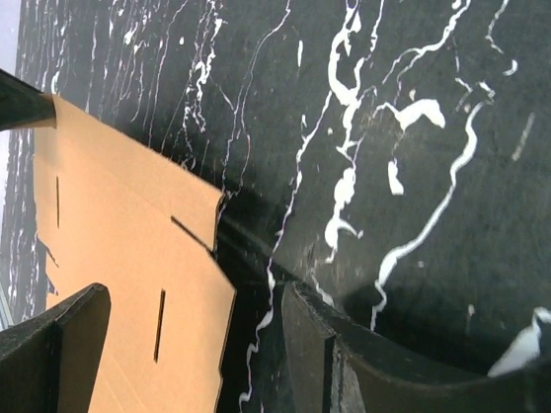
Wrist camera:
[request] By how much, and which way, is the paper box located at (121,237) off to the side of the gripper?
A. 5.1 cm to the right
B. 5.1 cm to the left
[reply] B
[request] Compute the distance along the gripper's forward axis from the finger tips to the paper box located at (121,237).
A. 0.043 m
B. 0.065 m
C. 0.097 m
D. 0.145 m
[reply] C
